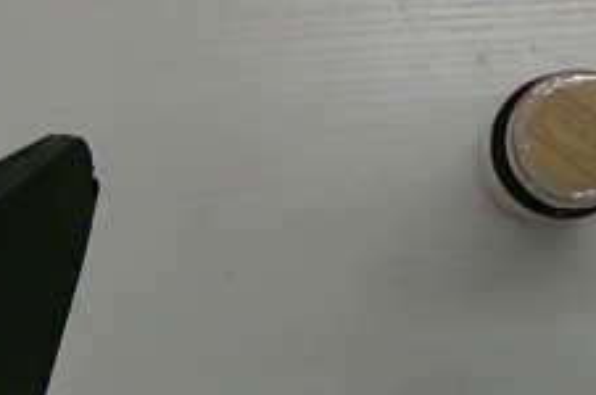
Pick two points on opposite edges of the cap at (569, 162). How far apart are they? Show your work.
Physical size ~ 3.0 cm
Edge pixels: (569, 72), (569, 217)
Size in pixels = 217 - 72 = 145 px
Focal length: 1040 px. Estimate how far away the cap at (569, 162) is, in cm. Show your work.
Depth = focal length * physical size / size in pixels = 1040 * 3.0 / 145 = 21.5 cm
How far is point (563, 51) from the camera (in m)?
0.365
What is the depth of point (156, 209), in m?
0.369
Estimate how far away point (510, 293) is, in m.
0.355
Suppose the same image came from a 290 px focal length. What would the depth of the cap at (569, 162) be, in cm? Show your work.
Depth = focal length * physical size / size in pixels = 290 * 3.0 / 145 = 6.0 cm
